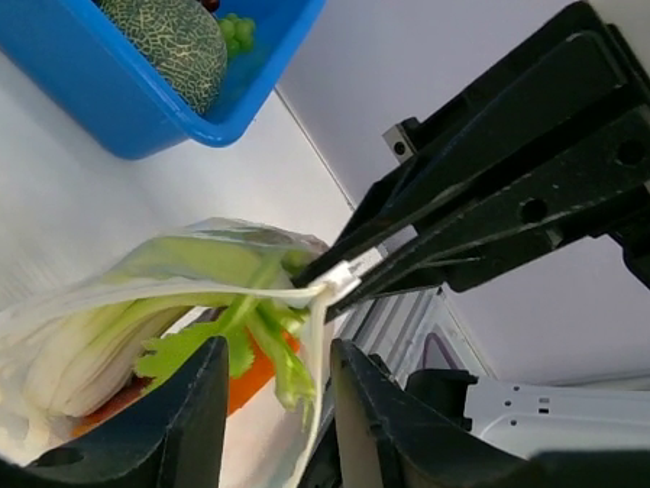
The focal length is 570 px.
the netted green melon @ (161, 20) sideways distance from gripper (m; positive means right) ... -0.095
the netted green melon @ (161, 20) distance from viewpoint (m) ... 0.411
